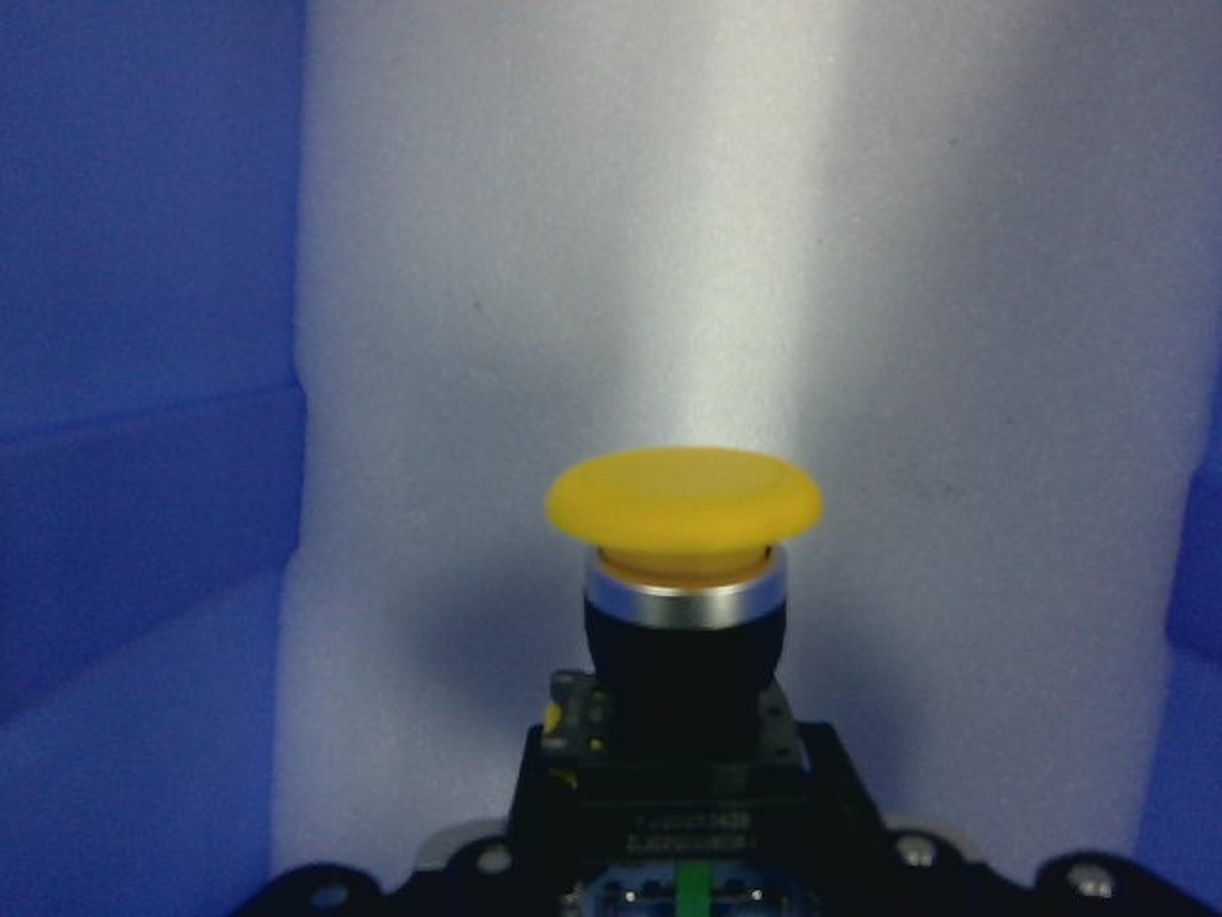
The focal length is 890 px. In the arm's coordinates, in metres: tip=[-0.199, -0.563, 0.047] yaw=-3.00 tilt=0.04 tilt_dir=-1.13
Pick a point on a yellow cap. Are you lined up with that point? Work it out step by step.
Yellow cap: at (690, 511)
Spot straight below the gripper: (680, 778)
Offset right in the picture ≈ 0.001 m
Offset up in the picture ≈ 0.051 m
Picture right, in the arm's axes = (cos(yaw), sin(yaw)) = (cos(-3.00), sin(-3.00)) = (-0.990, -0.141)
Picture up, in the arm's axes = (-sin(yaw), cos(yaw)) = (0.141, -0.990)
Move = offset right × picture right + offset up × picture up = 0.001 × (-0.990, -0.141) + 0.051 × (0.141, -0.990) = (0.006, -0.051) m
New position = tip + move = (-0.199, -0.563) + (0.006, -0.051) = (-0.193, -0.614) m
Length of the move = √(0.006² + (-0.051)²) = 0.051 m
Lined up (within 0.02 m)? 0.051 ≥ 0.02, so no
